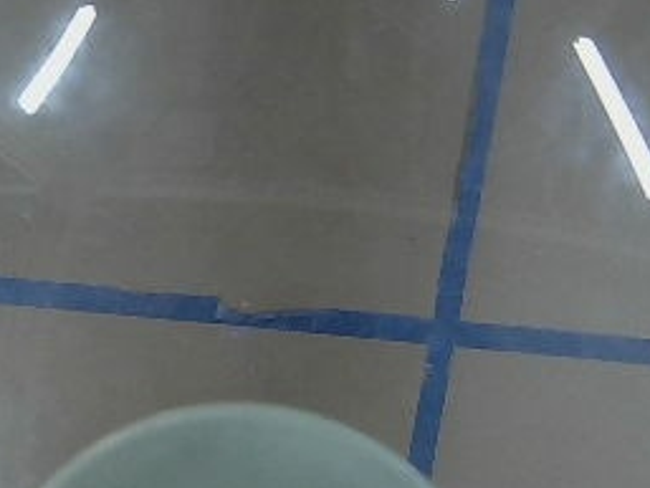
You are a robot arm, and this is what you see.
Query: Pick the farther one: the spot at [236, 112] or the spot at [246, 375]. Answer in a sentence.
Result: The spot at [246, 375], it's more distant.
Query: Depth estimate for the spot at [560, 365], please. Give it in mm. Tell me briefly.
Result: Around 447 mm.
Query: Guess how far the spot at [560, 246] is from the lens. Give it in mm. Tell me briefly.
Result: 426 mm.
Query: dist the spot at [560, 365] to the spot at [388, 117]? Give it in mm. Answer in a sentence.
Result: I get 122 mm.
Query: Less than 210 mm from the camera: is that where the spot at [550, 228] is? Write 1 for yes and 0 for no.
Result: 0
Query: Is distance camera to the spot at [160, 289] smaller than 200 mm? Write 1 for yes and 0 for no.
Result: 0
